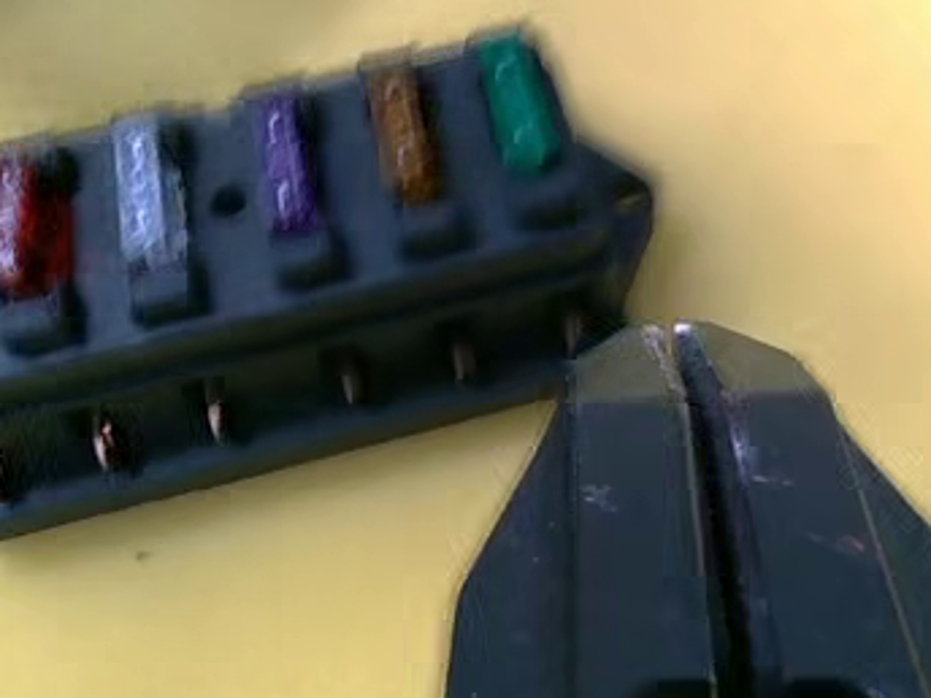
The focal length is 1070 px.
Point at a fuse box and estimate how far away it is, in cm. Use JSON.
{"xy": [163, 301], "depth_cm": 12.1}
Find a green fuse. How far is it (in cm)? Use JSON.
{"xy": [526, 125], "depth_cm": 12.8}
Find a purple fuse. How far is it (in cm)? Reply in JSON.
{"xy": [290, 193], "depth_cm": 12.6}
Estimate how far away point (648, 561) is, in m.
0.062
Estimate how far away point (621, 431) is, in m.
0.072
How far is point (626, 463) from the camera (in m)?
0.069
